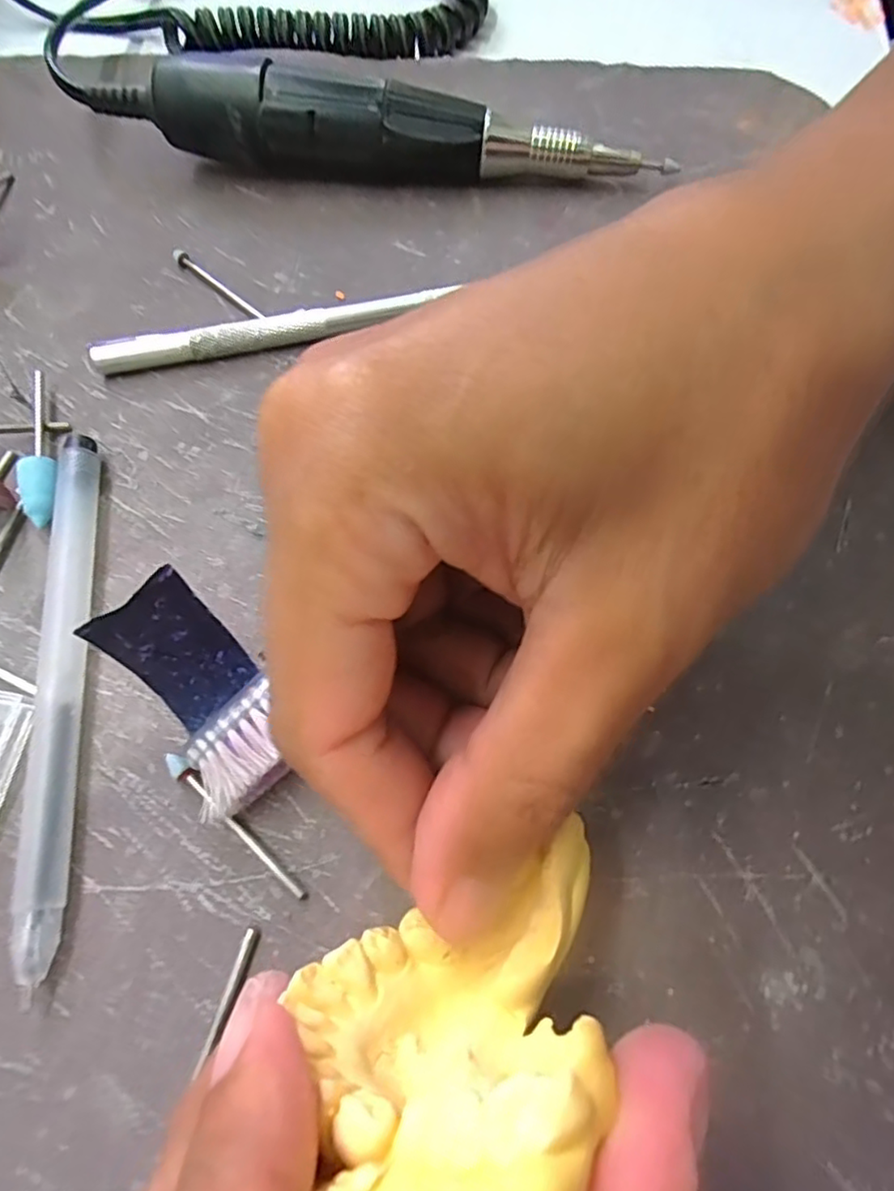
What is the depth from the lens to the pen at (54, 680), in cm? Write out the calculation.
Edge pixels: (79, 435), (29, 996)
True span across the line of sight ≈ 13.0 cm
Apparent span = √((79 − 29)² + (996 − 435)²) = 563 px
Focal length ≈ 630 px
Distance from the camera = focal length × true span / apparent span = 630 × 13.0 / 563 = 14.5 cm
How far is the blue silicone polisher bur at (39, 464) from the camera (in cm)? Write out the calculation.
Edge pixels: (37, 370), (37, 528)
True span across the line of sight ≈ 4.3 cm
Apparent span = 528 − 370 = 158 px
Distance from the camera = focal length × true span / apparent span = 630 × 4.3 / 158 = 17.1 cm
